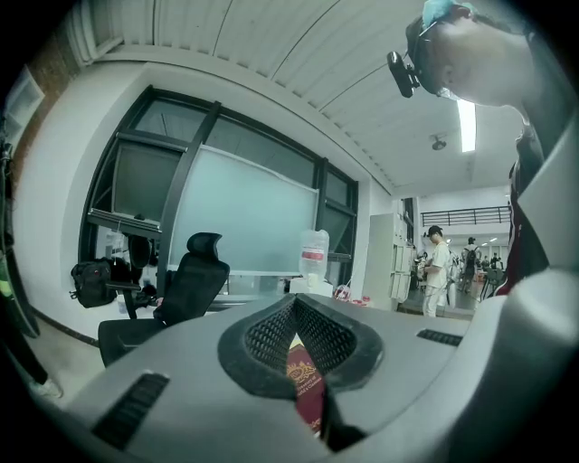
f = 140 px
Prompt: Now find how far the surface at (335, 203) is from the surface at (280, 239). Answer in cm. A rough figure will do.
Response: Straight line: 104 centimeters.

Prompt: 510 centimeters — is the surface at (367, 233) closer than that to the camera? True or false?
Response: true

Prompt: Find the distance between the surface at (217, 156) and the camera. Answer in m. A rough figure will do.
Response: Close to 1.24 meters.

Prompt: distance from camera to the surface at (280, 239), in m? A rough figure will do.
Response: It's 1.62 meters away.

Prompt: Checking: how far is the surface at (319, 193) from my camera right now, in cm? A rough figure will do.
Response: About 191 centimeters from the camera.

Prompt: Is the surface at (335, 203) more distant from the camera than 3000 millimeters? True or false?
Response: false

